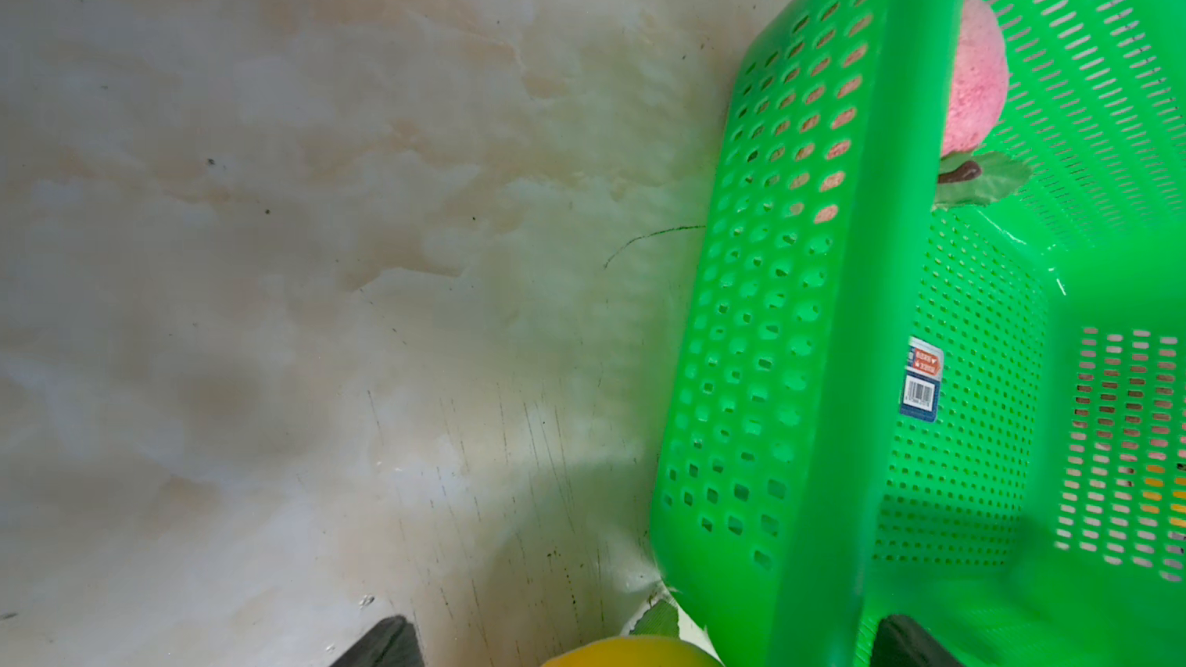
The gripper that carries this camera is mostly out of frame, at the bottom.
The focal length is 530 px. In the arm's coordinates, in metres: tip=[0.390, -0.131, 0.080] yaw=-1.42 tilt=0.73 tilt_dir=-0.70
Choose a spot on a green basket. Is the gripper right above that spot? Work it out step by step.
Green basket: at (1058, 519)
Where the gripper would land: (508, 542)
Error right in the picture ~ 0.352 m
Error up in the picture ~ -0.052 m (measured parallel to the ground, though from here the point appears above the landing spot)
Picture right, in the arm's axes = (cos(yaw), sin(yaw)) = (cos(-1.42), sin(-1.42)) = (0.150, -0.989)
Picture up, in the arm's axes = (-sin(yaw), cos(yaw)) = (0.989, 0.150)
Move = error right * picture right + error up * picture up = 0.352 * (0.150, -0.989) + (-0.052) * (0.989, 0.150) = (0.001, -0.356) m
Target = tip + move = (0.390, -0.131) + (0.001, -0.356) = (0.391, -0.487) m
Distance to move = sqrt(0.001**2 + (-0.356)**2) = 0.356 m
Lined up (within 0.02 m)? 0.356 >= 0.02, so no
